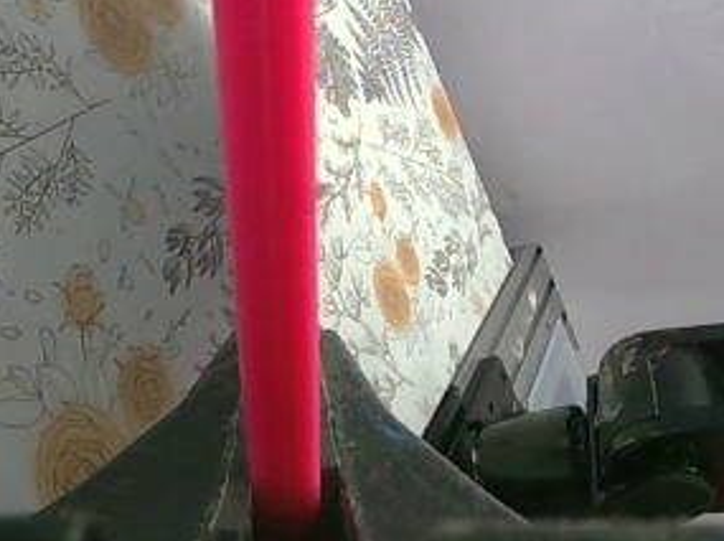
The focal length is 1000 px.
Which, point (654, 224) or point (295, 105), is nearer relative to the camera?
point (295, 105)

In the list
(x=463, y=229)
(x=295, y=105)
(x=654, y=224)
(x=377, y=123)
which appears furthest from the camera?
(x=654, y=224)

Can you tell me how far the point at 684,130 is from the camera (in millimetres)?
736

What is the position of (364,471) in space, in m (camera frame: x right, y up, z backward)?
(0.000, -0.018, -0.092)

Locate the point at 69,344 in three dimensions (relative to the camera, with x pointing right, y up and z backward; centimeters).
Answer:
(-8.8, -2.2, -29.5)

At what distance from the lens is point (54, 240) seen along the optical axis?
301mm

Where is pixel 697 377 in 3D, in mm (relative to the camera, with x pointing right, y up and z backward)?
(153, -49, -469)

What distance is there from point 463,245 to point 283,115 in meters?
0.596

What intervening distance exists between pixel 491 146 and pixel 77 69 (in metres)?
0.486

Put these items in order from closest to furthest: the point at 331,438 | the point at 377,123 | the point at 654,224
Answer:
1. the point at 331,438
2. the point at 377,123
3. the point at 654,224

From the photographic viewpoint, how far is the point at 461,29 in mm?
749

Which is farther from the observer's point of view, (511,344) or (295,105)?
(511,344)

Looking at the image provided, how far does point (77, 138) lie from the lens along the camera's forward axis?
32.5 centimetres

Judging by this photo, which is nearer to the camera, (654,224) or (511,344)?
(511,344)

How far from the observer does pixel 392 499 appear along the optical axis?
0.085 metres

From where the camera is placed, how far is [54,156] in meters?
0.312

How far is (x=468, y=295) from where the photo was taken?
631mm

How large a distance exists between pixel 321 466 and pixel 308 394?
0.017m

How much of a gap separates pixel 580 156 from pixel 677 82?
88mm

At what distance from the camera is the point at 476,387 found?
1.891ft

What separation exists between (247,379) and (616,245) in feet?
2.422

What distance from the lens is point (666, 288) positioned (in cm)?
79.1

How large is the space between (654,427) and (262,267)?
416 mm
